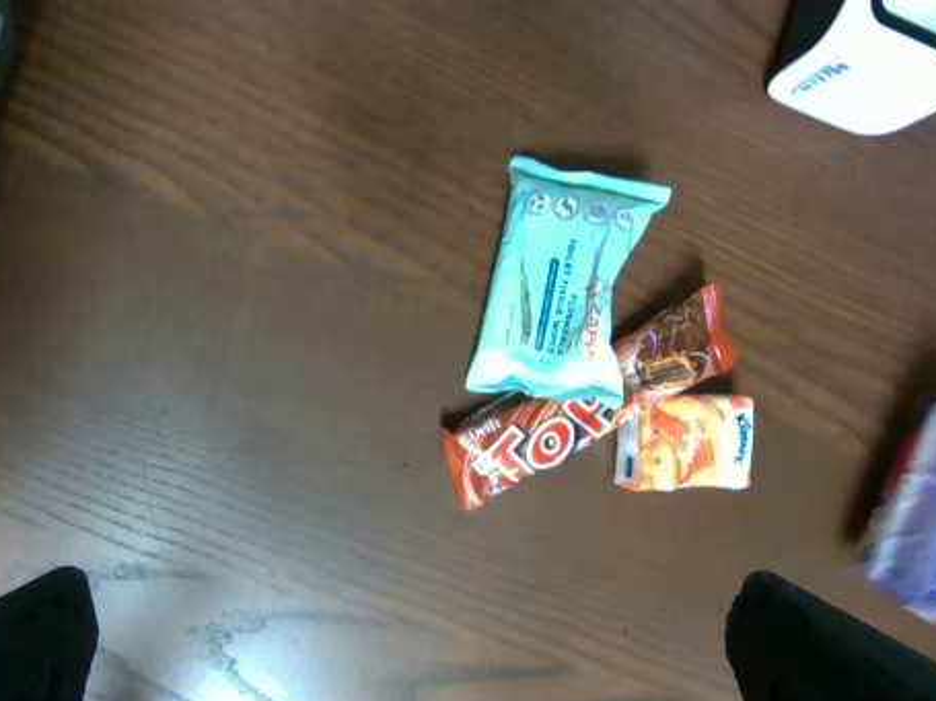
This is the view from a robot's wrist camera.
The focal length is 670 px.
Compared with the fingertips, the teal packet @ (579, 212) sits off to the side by 8.9 centimeters to the right.
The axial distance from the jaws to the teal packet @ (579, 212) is 27.6 centimeters.
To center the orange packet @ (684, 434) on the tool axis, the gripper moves 15.4 centimeters to the right and 12.3 centimeters down.
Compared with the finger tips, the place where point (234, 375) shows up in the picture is higher.
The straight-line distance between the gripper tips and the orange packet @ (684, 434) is 31.6 centimeters.
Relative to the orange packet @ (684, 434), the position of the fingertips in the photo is lower.
